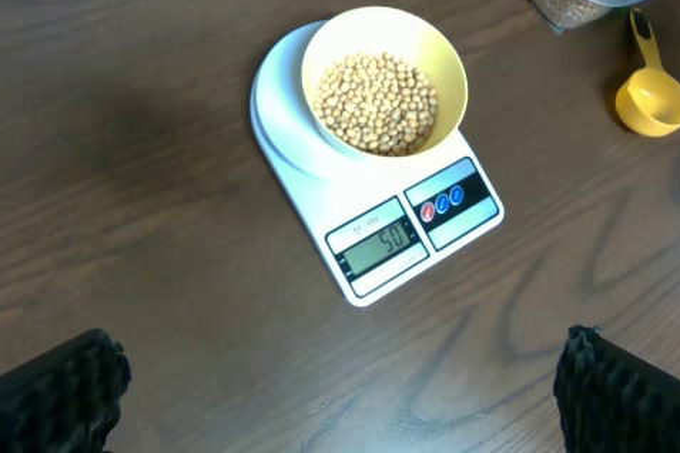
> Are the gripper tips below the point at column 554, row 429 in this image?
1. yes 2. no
2
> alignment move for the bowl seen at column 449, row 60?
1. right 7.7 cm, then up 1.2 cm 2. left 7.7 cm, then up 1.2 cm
1
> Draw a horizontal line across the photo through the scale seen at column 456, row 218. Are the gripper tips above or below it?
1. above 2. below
2
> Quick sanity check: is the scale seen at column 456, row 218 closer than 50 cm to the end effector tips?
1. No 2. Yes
2
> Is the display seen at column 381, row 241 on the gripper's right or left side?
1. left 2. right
2
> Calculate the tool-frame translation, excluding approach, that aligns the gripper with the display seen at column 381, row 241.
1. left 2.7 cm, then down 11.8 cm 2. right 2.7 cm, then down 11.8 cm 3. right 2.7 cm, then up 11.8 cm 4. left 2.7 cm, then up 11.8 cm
2
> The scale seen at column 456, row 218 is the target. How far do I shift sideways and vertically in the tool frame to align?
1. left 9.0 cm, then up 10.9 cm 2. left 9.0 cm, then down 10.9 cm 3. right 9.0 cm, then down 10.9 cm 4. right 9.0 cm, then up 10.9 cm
3
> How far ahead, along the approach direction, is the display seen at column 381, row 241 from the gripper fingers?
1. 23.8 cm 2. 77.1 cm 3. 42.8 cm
1
